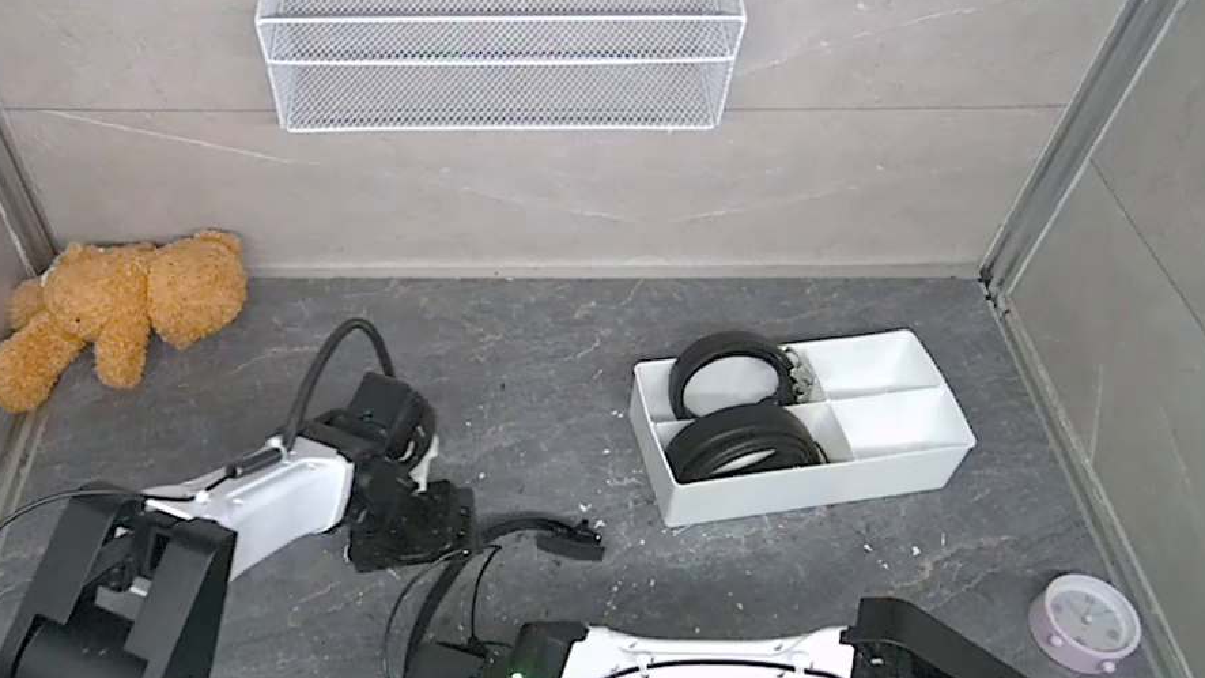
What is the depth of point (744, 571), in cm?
98.1
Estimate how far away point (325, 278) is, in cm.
124.5
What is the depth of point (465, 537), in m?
0.880
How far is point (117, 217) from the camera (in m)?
1.202
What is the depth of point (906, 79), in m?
1.065
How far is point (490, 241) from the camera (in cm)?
123.4
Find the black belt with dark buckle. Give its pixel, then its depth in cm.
(721, 440), 93.9 cm
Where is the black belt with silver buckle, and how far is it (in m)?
(717, 346), 1.030 m
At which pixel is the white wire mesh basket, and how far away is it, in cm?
(340, 55), 95.6 cm
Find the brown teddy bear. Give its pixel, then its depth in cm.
(109, 297), 107.8 cm
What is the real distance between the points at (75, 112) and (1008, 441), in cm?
108.3
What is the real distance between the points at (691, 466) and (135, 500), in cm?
56.6
